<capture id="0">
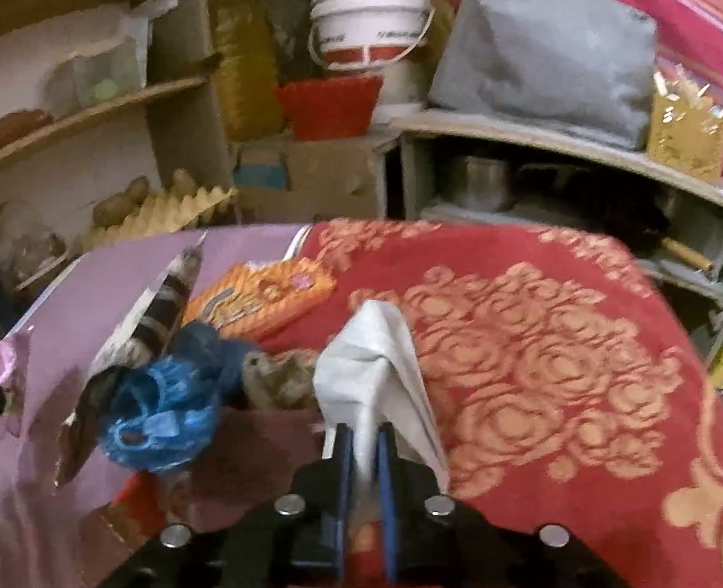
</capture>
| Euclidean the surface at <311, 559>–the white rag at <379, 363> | 7.1 centimetres |
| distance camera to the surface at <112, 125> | 66.6 centimetres |
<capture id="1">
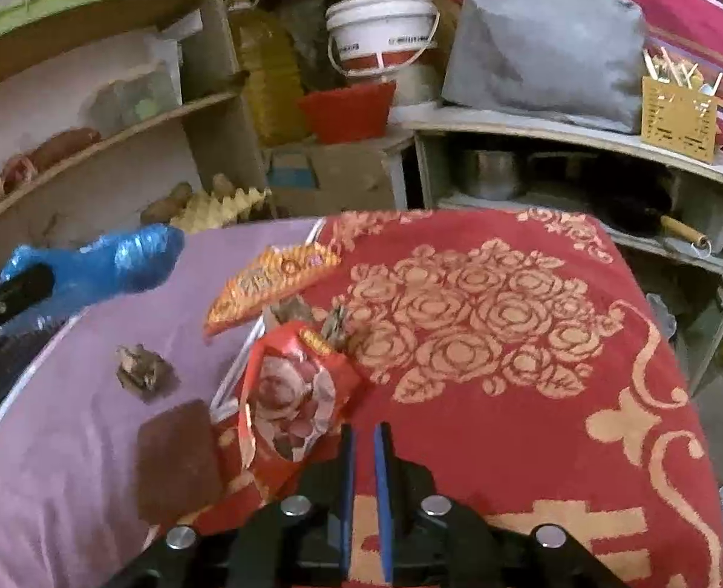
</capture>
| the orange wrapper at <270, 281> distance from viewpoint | 33.8 centimetres |
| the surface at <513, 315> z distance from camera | 27.1 centimetres |
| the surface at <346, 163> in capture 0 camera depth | 60.8 centimetres |
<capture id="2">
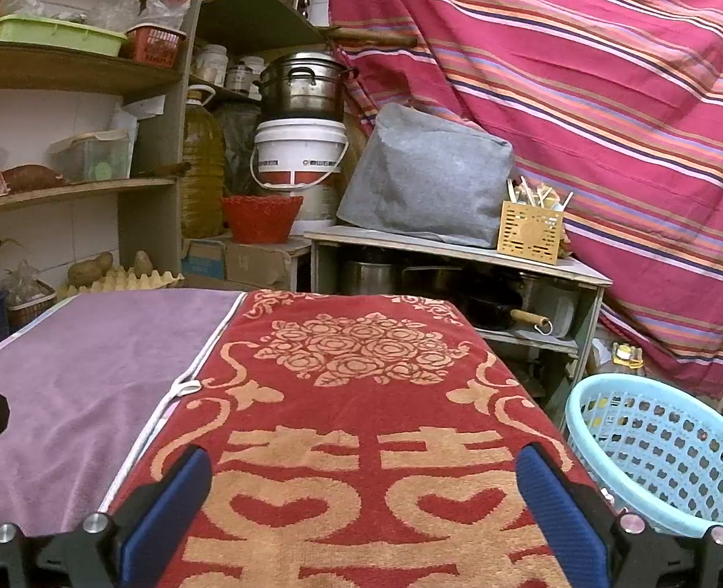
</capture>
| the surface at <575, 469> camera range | 21.9 centimetres |
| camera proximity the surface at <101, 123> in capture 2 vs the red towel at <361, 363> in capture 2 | the red towel at <361, 363> in capture 2 |
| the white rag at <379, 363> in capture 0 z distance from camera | 12.2 centimetres |
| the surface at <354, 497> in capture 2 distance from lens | 20.5 centimetres |
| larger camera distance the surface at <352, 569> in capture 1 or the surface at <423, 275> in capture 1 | the surface at <423, 275> in capture 1 |
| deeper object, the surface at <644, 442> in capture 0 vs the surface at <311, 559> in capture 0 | the surface at <644, 442> in capture 0 |
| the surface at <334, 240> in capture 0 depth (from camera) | 34.3 centimetres |
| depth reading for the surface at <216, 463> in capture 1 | 19.9 centimetres |
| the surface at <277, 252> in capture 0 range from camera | 34.0 centimetres |
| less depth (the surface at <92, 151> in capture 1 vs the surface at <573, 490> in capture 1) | the surface at <573, 490> in capture 1 |
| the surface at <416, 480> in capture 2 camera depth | 22.2 centimetres |
